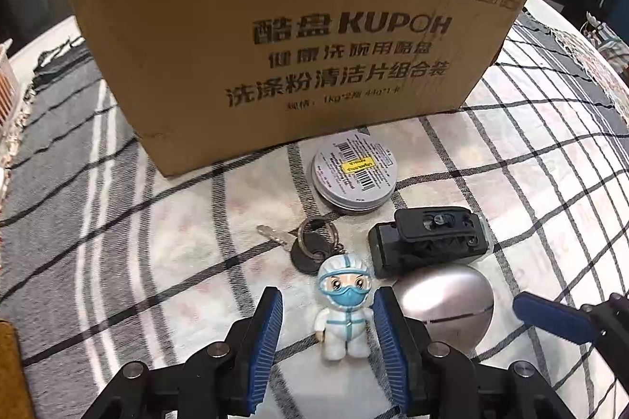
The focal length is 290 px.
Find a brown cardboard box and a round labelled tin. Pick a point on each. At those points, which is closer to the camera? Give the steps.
Brown cardboard box: at (239, 24), depth: about 9.1 cm
Round labelled tin: at (353, 170), depth: about 16.2 cm
Compare the depths: 9.1 < 16.2
Answer: brown cardboard box
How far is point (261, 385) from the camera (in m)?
0.08
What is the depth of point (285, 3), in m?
0.09
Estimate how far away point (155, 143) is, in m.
0.13
